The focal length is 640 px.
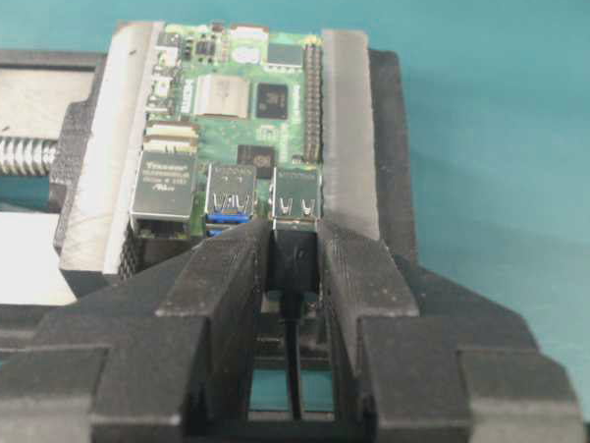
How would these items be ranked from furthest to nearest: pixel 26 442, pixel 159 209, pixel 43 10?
1. pixel 43 10
2. pixel 159 209
3. pixel 26 442

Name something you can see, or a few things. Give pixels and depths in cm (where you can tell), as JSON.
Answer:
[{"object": "fixed PCB", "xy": [247, 106], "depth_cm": 21.0}, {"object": "USB", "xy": [292, 250], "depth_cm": 17.4}, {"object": "black vise", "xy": [386, 154], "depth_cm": 21.1}, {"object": "thin black cable", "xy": [294, 364]}]

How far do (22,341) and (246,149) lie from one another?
3.81 inches

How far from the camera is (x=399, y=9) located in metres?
0.33

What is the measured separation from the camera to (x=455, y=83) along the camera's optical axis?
1.008 ft

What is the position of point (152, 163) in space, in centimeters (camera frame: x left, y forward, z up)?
(4.0, 17.8, 1.6)

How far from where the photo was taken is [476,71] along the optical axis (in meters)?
0.31

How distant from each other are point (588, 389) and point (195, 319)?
0.18m

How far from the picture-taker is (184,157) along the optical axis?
0.18m

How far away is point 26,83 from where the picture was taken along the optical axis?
0.24 meters

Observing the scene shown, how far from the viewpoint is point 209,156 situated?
0.648 feet

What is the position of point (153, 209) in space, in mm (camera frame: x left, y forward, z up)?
(37, 169, 3)

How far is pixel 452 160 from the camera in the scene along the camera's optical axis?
279 millimetres

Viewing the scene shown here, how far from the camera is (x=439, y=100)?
0.983 ft

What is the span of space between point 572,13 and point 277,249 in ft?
0.85

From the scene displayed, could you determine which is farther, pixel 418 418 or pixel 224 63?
pixel 224 63

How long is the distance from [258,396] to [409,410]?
150 millimetres

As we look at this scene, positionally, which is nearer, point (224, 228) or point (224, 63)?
point (224, 228)
